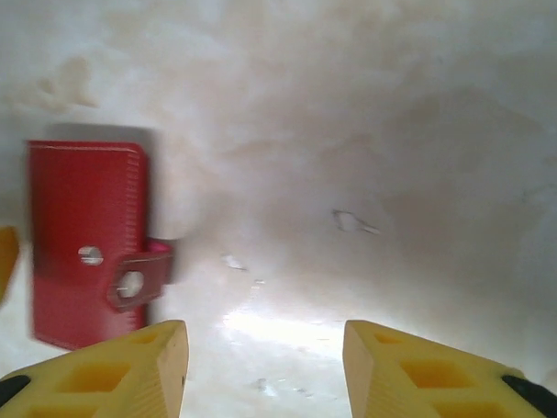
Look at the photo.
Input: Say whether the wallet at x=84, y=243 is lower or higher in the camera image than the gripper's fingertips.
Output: The wallet at x=84, y=243 is higher in the camera image.
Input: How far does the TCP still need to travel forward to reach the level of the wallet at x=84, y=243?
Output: It's 7.3 centimeters.
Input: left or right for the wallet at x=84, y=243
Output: Left for the wallet at x=84, y=243.
